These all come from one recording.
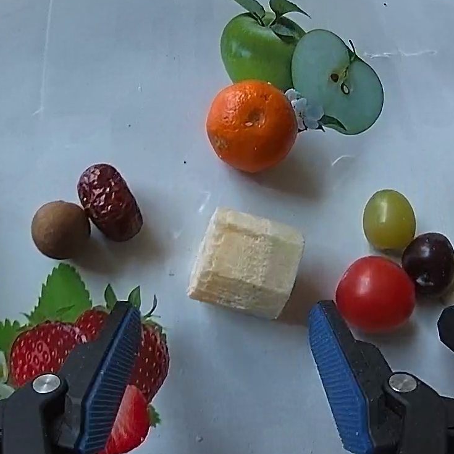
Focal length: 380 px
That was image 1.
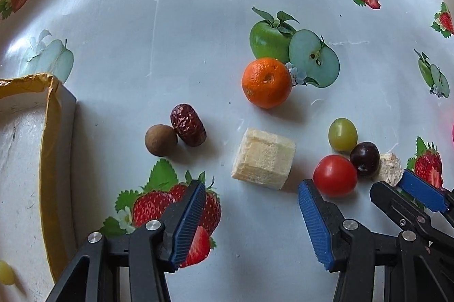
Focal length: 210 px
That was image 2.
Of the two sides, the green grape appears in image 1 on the right.
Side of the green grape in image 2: right.
